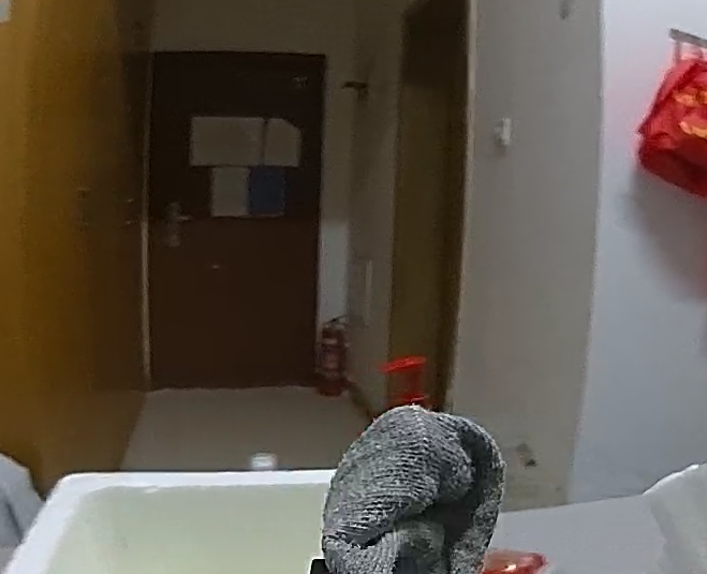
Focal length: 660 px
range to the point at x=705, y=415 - 1.6 m
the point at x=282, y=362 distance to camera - 4.1 m
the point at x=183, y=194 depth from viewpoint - 3.8 m
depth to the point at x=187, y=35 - 3.7 m
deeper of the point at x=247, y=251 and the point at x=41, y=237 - the point at x=247, y=251
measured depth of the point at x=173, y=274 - 3.9 m
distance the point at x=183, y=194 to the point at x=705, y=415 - 3.1 m
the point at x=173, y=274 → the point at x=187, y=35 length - 1.5 m
